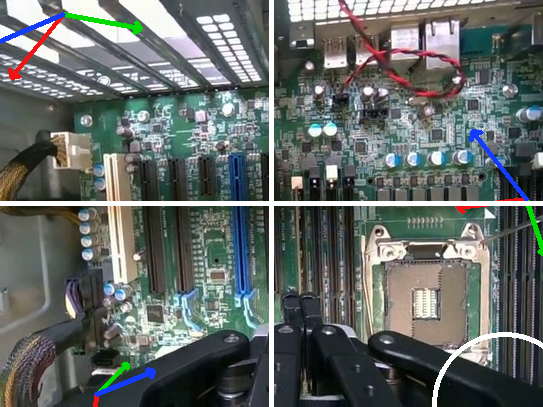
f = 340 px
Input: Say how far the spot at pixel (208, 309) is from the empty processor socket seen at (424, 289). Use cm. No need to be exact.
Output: About 14cm apart.
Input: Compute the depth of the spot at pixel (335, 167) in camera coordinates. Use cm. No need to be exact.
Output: About 19cm.
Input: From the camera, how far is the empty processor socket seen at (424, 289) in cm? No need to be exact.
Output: 21cm or so.
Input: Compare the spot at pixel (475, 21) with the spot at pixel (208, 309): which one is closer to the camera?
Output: The spot at pixel (475, 21) is closest.
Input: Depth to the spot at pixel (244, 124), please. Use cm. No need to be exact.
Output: That's 22cm.
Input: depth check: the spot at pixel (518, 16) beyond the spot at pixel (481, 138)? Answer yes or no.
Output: no
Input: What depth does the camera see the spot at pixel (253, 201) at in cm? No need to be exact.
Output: Estimated at 22cm.
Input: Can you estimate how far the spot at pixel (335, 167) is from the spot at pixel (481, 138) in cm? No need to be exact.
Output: 9cm
